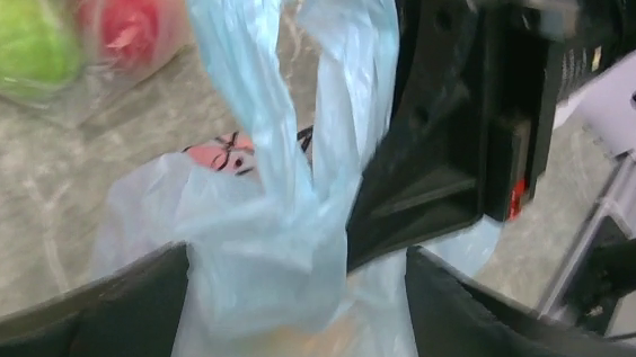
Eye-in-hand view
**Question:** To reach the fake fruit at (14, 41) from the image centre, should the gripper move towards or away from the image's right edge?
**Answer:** away from

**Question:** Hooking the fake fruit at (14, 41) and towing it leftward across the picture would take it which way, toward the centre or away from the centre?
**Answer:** away from the centre

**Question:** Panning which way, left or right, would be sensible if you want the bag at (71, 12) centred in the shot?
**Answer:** left

